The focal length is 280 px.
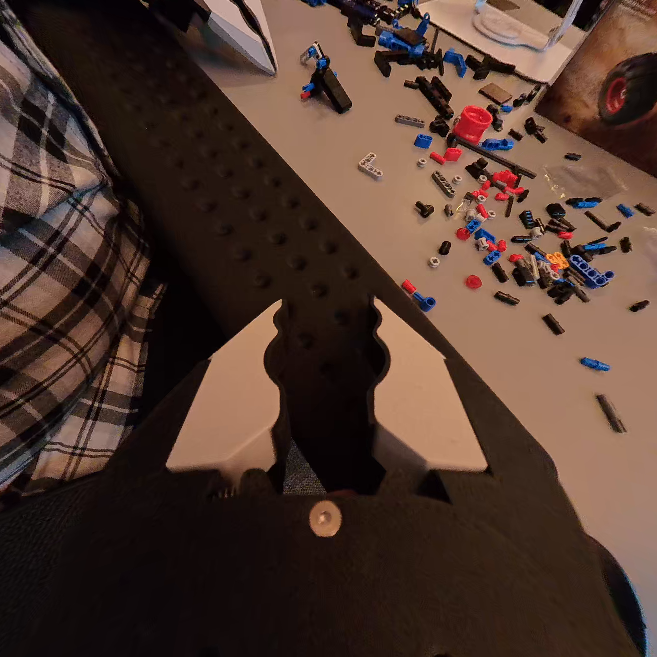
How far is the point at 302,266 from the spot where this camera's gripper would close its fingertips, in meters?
0.031

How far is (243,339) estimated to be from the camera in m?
0.101

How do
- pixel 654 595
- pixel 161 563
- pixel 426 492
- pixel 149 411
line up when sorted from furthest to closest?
pixel 149 411
pixel 654 595
pixel 426 492
pixel 161 563

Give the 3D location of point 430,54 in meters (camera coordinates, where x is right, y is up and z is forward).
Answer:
(0.126, 0.335, 0.338)

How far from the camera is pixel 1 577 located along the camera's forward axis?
16.3cm

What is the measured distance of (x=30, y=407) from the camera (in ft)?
0.520

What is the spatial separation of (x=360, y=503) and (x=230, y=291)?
13.1cm

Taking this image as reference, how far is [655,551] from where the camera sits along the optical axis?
14.7 cm

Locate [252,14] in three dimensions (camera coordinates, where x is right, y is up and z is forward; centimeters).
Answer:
(-6.9, 28.4, 25.0)

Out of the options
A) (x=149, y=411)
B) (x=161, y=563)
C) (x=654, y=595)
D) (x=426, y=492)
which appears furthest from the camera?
(x=149, y=411)

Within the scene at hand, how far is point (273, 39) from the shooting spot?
1.022 ft

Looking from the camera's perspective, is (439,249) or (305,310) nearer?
(305,310)

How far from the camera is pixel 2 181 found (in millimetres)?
120

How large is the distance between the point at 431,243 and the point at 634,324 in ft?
0.553

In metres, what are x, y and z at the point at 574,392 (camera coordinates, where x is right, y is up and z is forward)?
(0.160, -0.042, 0.180)

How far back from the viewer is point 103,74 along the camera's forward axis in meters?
0.207

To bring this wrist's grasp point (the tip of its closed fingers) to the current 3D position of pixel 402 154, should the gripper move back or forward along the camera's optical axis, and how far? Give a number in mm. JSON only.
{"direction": "forward", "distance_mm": 108}

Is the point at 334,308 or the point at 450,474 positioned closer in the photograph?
the point at 450,474

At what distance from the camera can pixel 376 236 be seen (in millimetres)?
212

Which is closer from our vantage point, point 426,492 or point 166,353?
point 426,492

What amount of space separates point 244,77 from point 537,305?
1.107ft

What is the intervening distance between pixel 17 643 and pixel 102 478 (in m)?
0.212

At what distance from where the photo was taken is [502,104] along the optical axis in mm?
329

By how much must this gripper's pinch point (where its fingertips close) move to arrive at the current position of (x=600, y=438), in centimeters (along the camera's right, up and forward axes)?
(16.6, -8.2, 1.6)

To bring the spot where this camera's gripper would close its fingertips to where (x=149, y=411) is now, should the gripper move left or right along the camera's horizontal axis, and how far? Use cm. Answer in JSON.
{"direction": "left", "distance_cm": 15.2}

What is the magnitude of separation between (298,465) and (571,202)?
337 millimetres

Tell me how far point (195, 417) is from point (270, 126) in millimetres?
270
